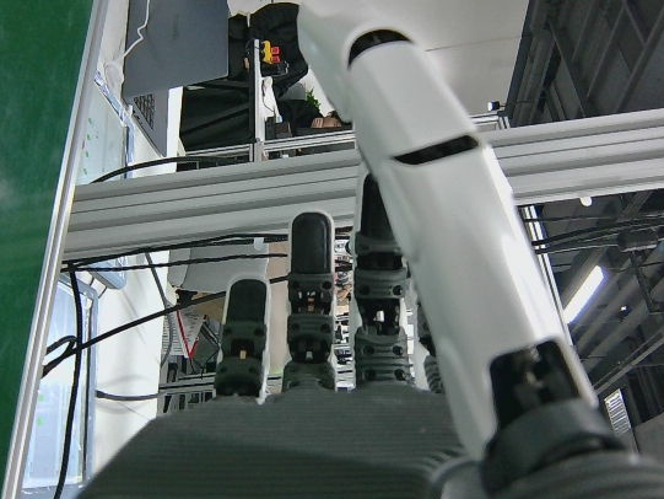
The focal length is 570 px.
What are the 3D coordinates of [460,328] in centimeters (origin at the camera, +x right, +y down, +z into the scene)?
(1.9, 1.2, 8.4)

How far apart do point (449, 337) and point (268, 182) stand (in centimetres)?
41.5

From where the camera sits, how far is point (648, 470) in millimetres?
67

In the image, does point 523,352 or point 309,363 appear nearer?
point 523,352

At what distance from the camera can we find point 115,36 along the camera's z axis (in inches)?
43.90

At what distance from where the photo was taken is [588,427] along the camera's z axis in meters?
0.072

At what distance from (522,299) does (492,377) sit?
0.012m

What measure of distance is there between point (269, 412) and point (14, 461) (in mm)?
227

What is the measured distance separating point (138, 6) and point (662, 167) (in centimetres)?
112.2

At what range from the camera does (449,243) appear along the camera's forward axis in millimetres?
88

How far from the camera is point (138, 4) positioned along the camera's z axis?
1217 mm

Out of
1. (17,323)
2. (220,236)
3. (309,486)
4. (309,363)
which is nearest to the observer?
(309,486)

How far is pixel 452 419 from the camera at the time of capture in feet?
0.314

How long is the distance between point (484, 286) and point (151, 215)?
0.441m

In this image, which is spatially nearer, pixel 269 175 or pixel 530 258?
pixel 530 258

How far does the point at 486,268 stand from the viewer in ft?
0.276

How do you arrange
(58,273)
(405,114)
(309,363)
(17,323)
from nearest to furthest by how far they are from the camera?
(405,114) → (309,363) → (17,323) → (58,273)

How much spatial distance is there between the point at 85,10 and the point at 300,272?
29.2 cm

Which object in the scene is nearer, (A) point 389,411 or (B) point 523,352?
(B) point 523,352

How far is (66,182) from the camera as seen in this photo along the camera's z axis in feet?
1.130

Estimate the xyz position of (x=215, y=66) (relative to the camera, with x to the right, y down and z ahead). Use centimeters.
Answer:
(-22.6, -35.4, 109.4)

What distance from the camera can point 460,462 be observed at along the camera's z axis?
0.082m

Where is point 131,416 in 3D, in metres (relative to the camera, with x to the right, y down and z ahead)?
(-0.362, 0.301, 1.024)
